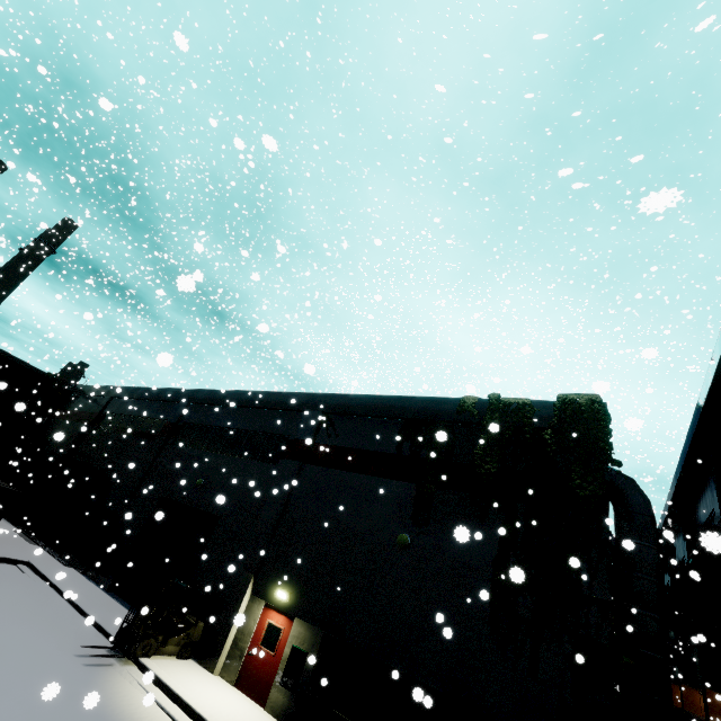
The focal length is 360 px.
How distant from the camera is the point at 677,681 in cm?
3070

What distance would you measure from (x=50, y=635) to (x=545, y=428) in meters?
16.9

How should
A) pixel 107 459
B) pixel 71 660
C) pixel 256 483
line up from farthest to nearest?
1. pixel 107 459
2. pixel 256 483
3. pixel 71 660

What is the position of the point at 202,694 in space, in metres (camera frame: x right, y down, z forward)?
(-4.57, 9.64, 10.41)

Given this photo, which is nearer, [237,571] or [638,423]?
[638,423]

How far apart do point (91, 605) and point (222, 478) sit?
6482 mm

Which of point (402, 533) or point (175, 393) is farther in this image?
point (175, 393)

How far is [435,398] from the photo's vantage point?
14258 millimetres

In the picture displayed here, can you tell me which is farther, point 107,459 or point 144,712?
point 107,459

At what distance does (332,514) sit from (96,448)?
69.9ft

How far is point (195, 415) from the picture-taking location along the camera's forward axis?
22.1 metres

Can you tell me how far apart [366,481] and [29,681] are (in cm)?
1009

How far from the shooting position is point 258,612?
12758 mm

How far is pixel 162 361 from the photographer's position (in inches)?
101

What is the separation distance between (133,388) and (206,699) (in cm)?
2342

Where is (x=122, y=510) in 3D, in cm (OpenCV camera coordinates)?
(-1302, 822, 1970)

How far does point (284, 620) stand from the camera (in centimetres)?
1220

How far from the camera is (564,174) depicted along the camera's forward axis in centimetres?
376

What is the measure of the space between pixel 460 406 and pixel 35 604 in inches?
675

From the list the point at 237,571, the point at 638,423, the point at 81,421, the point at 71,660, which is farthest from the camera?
the point at 81,421

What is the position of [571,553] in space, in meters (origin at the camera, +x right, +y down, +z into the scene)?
(5.48, 5.01, 9.35)

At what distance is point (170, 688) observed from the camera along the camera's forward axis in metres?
10.1

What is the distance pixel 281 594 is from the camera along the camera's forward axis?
12.6 metres
